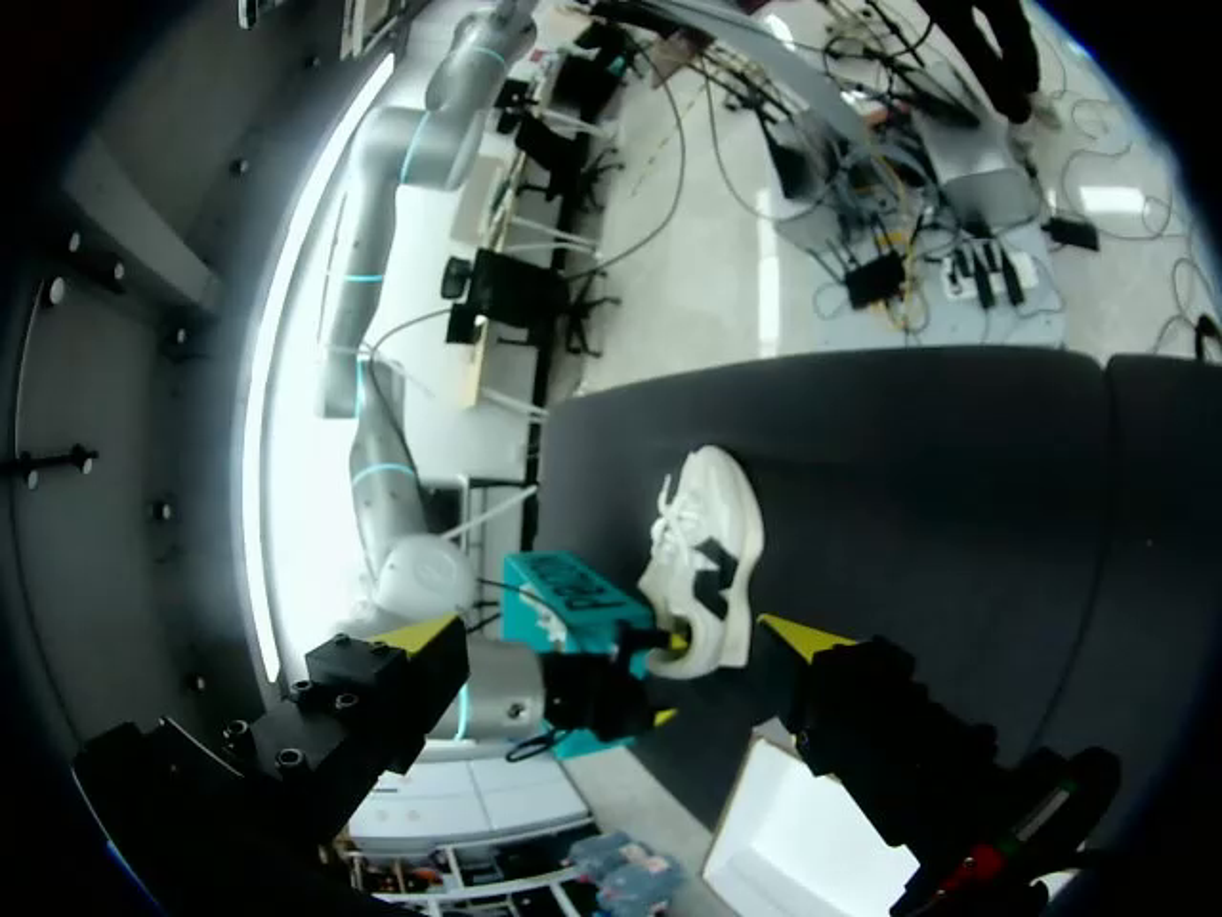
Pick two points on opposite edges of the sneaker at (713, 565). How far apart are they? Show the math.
Actual size ~ 12.6 cm
Edges: (651, 557), (754, 571)
Size in pixels = sqrt((754 - 651)**2 + (571 - 557)**2) = 104 px
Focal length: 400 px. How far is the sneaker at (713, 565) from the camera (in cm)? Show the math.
Depth = focal length * actual size / size in pixels = 400 * 12.6 / 104 = 48.5 cm
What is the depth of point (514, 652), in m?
0.325
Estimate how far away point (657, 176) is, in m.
2.103
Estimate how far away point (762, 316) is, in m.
1.394
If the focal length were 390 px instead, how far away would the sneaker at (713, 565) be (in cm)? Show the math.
Depth = focal length * actual size / size in pixels = 390 * 12.6 / 104 = 47.2 cm
